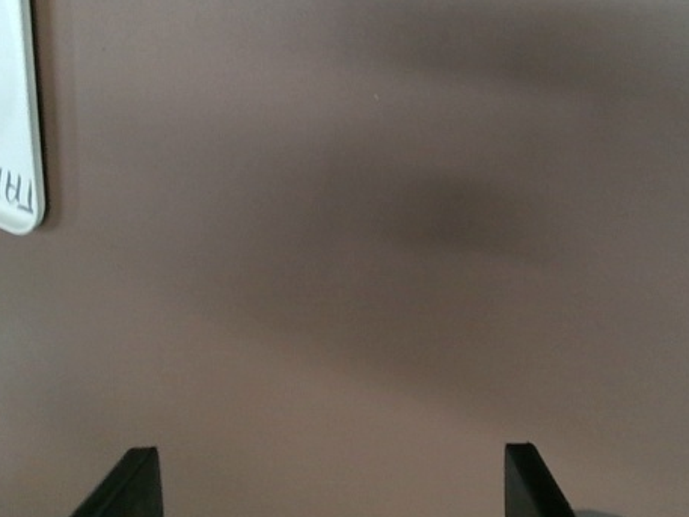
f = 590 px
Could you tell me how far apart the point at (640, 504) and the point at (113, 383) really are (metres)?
0.422 metres

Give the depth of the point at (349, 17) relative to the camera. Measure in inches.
12.1 inches

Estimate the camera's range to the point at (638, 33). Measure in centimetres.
24.8 centimetres

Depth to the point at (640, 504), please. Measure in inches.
13.1 inches

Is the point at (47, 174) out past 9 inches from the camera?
yes

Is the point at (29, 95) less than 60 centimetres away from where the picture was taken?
yes

